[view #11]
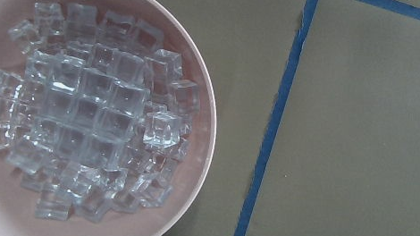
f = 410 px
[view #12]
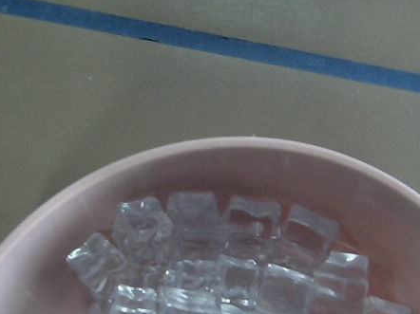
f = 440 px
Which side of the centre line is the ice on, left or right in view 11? Left
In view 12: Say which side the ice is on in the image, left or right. Left
